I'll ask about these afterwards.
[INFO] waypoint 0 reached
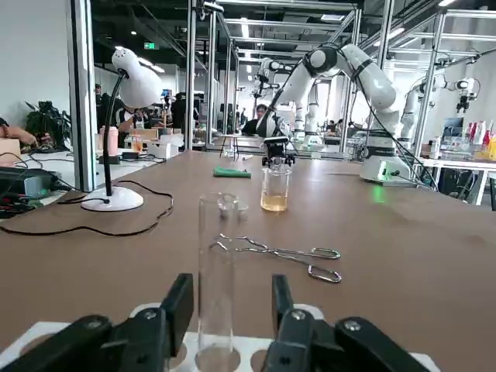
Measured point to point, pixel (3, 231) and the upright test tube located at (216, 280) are 57 cm apart.
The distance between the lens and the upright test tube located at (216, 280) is 14 cm.
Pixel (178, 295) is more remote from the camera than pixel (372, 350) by 4 cm.
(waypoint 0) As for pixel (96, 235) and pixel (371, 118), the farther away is pixel (371, 118).
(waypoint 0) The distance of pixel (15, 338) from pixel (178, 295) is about 27 cm.
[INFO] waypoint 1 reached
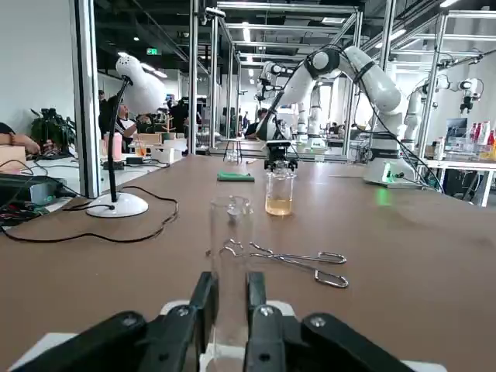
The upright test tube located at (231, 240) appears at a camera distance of 14 cm.
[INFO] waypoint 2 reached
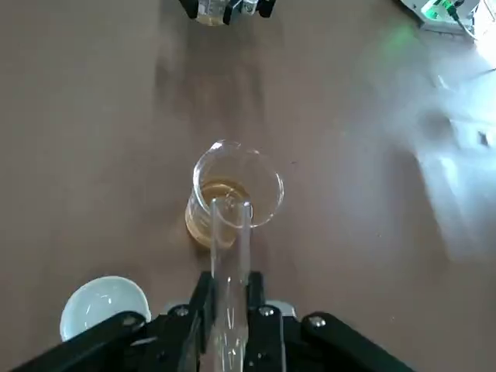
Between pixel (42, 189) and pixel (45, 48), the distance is 18 cm.
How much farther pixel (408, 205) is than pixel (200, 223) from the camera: 14 cm.
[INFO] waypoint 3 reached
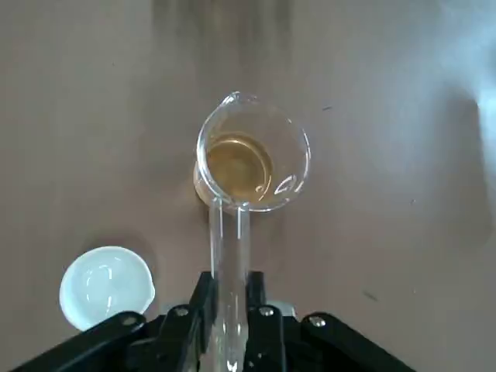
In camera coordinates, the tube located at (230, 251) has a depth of 25 cm.
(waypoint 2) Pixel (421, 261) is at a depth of 40 cm.
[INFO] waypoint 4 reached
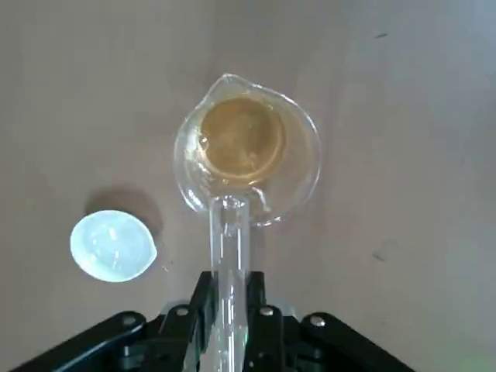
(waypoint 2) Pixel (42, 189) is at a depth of 29 cm.
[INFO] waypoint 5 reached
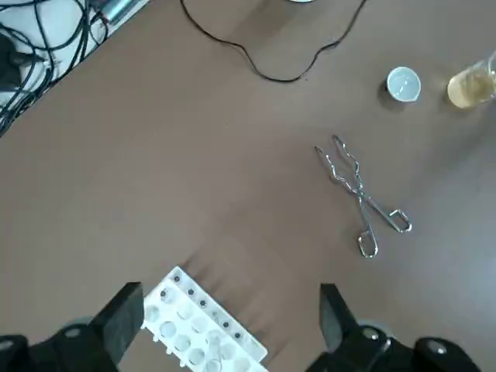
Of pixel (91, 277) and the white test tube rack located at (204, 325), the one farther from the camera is pixel (91, 277).
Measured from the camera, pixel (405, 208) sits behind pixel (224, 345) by 14 cm.
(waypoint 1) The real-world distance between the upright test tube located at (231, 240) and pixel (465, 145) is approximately 330 cm.
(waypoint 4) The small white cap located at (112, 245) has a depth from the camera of 25 cm.
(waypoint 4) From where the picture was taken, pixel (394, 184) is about 28 cm away.
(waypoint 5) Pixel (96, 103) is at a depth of 52 cm.
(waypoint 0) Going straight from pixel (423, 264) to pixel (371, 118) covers 90 cm.
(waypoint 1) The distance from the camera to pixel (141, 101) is 73 cm.
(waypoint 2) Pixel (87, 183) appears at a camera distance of 31 cm.
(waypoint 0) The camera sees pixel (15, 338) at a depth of 29 cm.
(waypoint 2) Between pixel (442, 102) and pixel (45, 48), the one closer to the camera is pixel (45, 48).
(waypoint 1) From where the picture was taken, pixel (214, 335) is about 15 cm away.
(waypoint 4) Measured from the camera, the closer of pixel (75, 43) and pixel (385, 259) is pixel (75, 43).
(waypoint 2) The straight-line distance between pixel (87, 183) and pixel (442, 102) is 62 cm.
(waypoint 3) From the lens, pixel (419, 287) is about 33 cm away.
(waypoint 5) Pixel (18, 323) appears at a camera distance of 49 cm.
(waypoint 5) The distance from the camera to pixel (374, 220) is 56 cm.
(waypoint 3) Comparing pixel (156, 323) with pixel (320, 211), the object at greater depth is pixel (320, 211).
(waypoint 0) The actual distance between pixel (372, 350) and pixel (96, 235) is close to 55 cm.
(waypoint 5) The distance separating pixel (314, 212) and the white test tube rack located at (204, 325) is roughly 27 cm.
